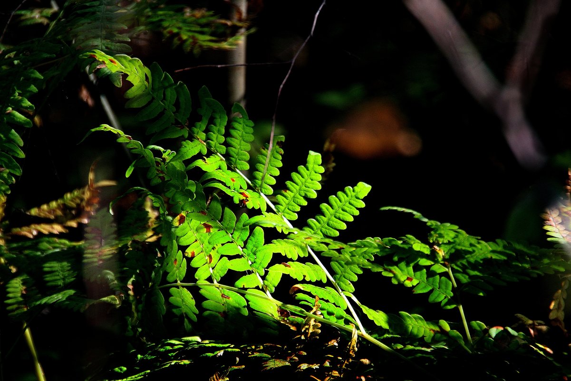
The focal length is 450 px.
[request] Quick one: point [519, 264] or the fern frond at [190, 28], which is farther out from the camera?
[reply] the fern frond at [190, 28]
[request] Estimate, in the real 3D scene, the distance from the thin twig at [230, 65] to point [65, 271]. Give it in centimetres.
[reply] Estimated: 25.5 cm.
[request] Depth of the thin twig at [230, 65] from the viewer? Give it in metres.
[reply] It's about 0.472 m away.
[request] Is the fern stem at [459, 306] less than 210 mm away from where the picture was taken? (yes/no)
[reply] no
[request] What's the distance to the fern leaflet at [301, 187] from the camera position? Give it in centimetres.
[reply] Somewhere near 36.2 cm.
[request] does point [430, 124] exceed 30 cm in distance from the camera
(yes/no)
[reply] yes
